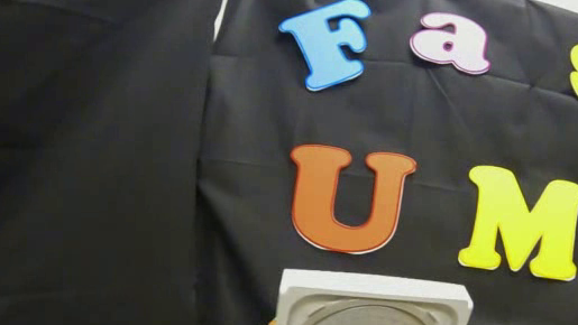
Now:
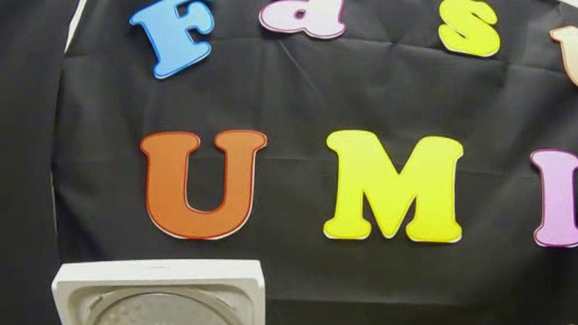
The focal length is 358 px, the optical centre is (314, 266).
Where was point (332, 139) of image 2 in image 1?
[474, 172]
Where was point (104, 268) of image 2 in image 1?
[331, 278]
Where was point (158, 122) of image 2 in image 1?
[309, 134]
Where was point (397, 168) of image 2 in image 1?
[529, 207]
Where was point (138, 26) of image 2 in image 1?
[288, 34]
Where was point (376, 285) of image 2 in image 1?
[496, 312]
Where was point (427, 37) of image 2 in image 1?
[560, 82]
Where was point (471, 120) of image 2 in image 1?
out of view
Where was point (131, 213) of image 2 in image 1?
[275, 219]
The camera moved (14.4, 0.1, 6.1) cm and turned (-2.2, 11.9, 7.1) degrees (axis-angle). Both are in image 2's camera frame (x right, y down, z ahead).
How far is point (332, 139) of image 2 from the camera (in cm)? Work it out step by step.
Same point in image 1: (474, 172)
Lens distortion: too large to triangulate
Depth ≈ 75.7 cm
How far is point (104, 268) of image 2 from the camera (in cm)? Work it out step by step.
Same point in image 1: (331, 278)
Lens distortion: too large to triangulate
Depth ≈ 30.3 cm
